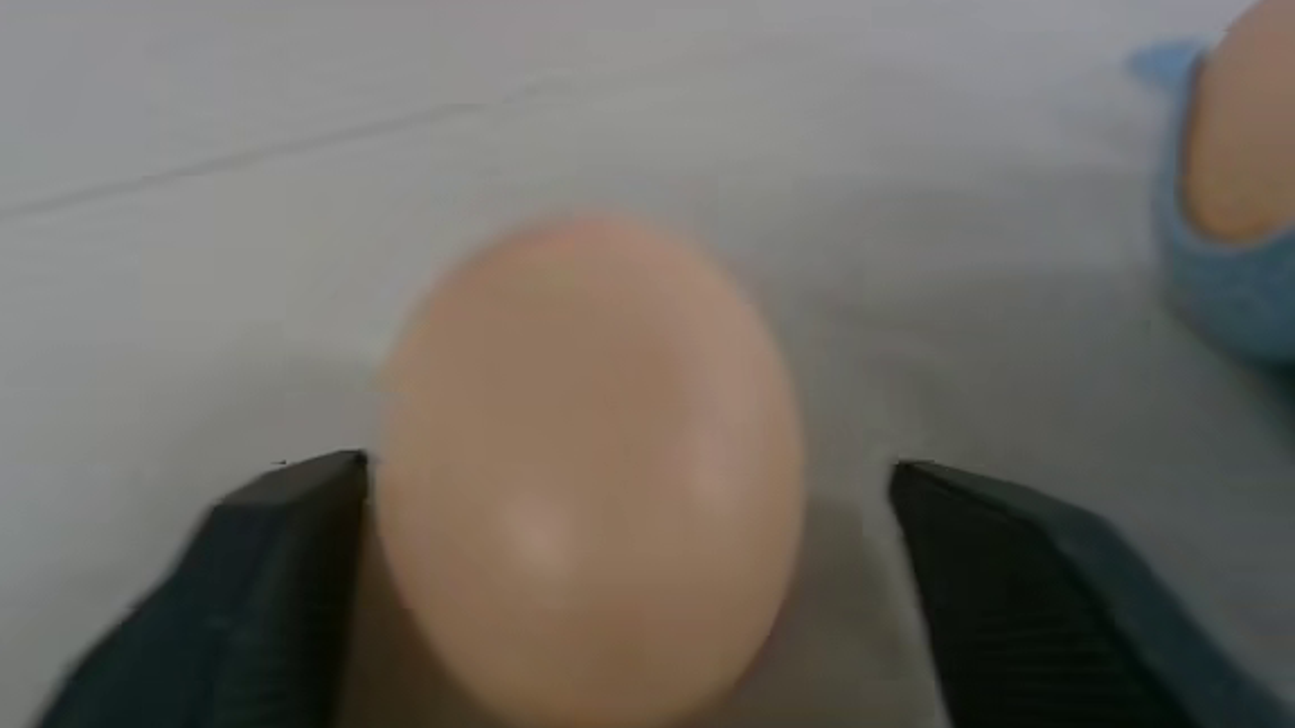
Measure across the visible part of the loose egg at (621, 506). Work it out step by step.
True size ≈ 3.9 cm
Opposite edges: (374, 475), (803, 529)
Size in pixels = sqrt((803 - 374)^2 + (529 - 475)^2) = 432 px
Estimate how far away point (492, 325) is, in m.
0.080
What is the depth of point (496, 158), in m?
0.143
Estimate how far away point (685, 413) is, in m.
0.074
